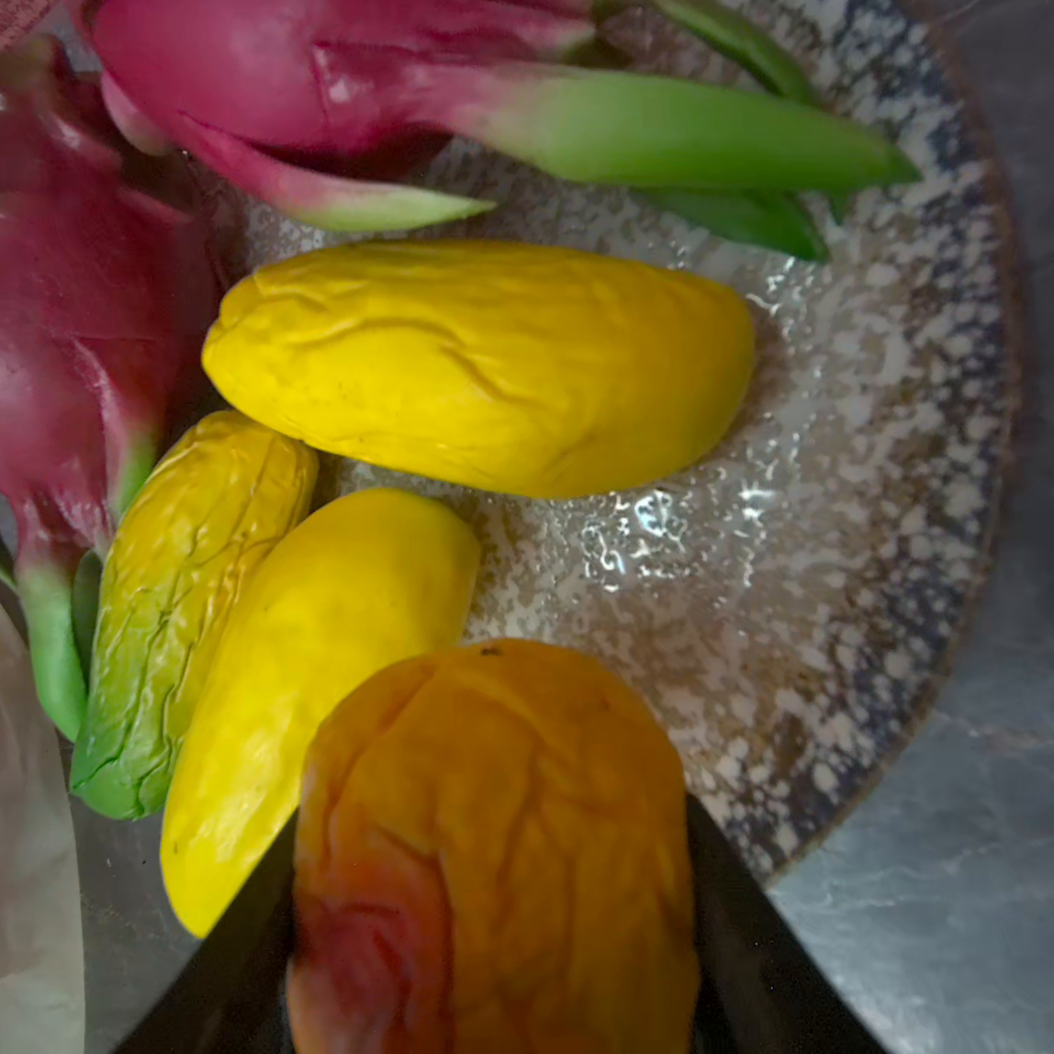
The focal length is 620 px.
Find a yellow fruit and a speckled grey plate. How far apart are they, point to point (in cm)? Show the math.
Yellow fruit: pixel (356, 597), depth ≈ 13.1 cm
Speckled grey plate: pixel (772, 585), depth ≈ 12.8 cm
Offset in the image plane ≈ 8.7 cm
Depth offset = 13.1 - 12.8 = 0.3 cm
Total distance = √(offset in the image plane² + depth offset²) = √(8.7² + 0.3²) = 8.7 cm
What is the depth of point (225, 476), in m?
0.161
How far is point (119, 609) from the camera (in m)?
0.164
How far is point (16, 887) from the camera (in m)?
0.246
